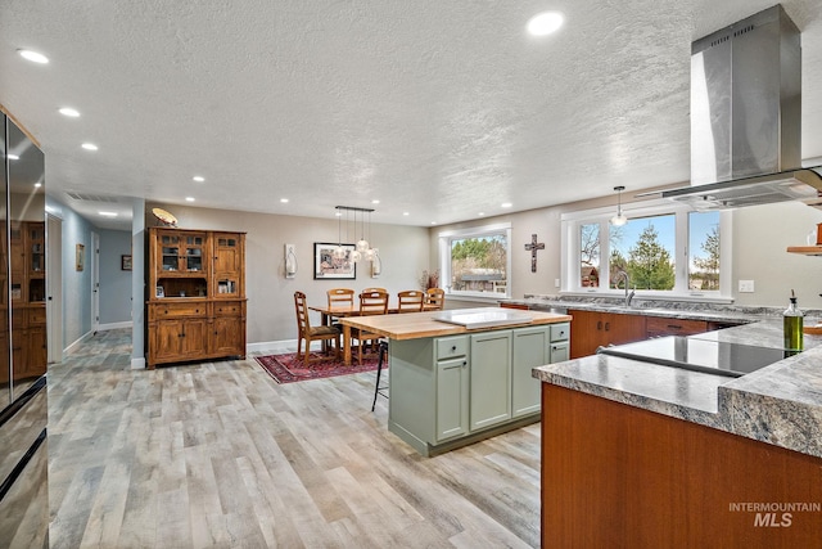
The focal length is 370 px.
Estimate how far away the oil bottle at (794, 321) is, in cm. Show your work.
Endpoints: (793, 290), (793, 352)
Real size ~ 27.5 cm
Size in pixels = 352 - 290 = 62 px
Distance from the camera = focal length * real size / size in pixels = 370 * 27.5 / 62 = 164.1 cm
